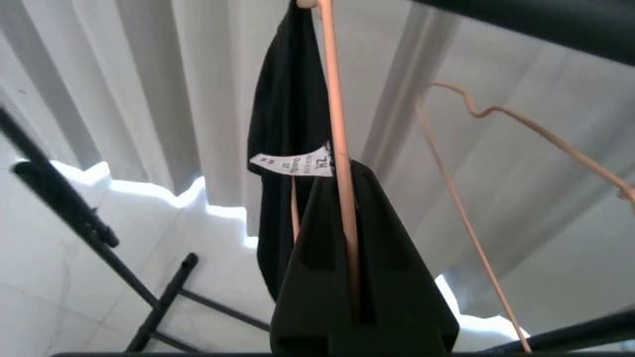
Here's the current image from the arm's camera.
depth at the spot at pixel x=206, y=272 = 1.12 meters
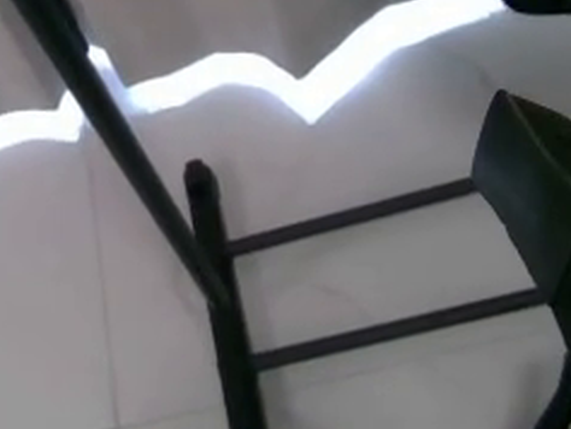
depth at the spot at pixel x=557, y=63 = 0.99 meters
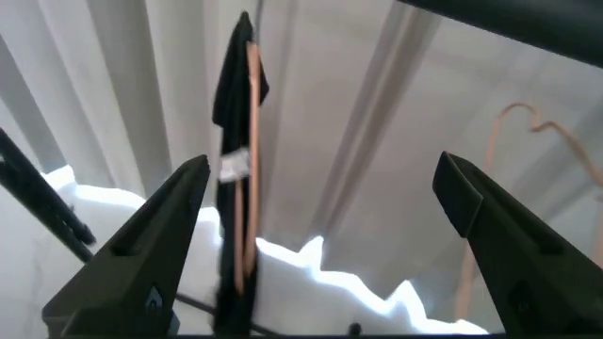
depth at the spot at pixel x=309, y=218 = 1.01 meters
